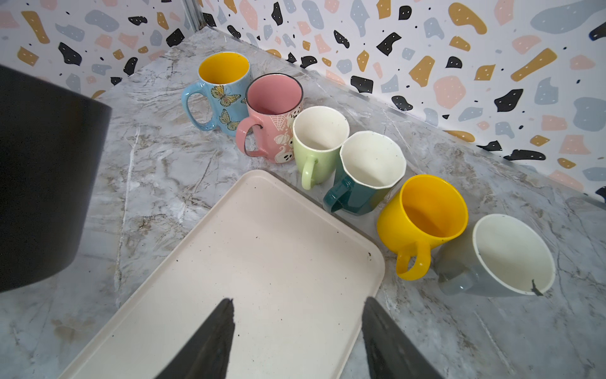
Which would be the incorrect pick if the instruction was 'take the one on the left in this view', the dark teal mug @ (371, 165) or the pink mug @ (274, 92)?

the dark teal mug

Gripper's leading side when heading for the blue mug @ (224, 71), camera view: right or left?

left

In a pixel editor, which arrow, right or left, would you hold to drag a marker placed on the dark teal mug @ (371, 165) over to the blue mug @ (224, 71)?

left

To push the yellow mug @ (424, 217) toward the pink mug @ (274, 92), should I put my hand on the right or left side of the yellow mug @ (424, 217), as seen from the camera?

right

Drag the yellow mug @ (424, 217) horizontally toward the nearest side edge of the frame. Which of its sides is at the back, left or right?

left

